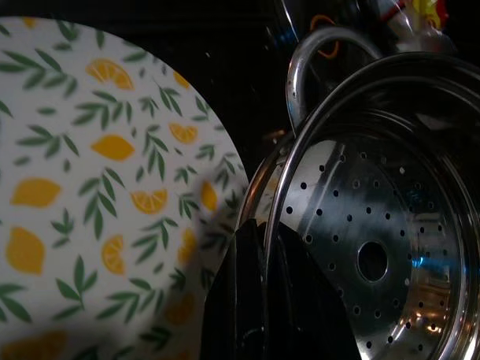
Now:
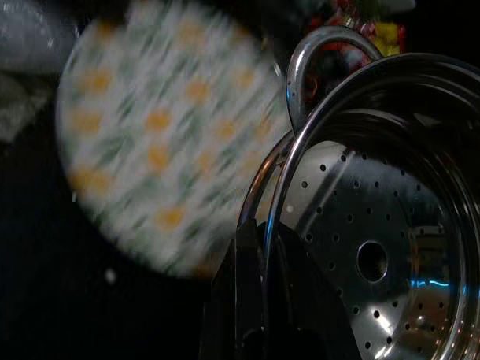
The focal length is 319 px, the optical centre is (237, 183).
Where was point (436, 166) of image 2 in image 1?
moved
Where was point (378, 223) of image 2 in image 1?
moved
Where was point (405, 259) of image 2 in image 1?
moved
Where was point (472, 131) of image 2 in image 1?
moved
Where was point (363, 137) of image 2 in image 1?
moved
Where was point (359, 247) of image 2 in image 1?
moved
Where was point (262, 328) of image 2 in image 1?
on the gripper
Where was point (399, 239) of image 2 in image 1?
moved
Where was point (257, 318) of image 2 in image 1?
on the gripper
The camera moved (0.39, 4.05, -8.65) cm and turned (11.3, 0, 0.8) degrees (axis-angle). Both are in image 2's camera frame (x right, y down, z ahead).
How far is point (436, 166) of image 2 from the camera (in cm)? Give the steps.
In image 1: it moved, so can't triangulate
Depth ≈ 18.0 cm
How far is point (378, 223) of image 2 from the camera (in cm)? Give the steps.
In image 1: it moved, so can't triangulate
Depth ≈ 17.1 cm
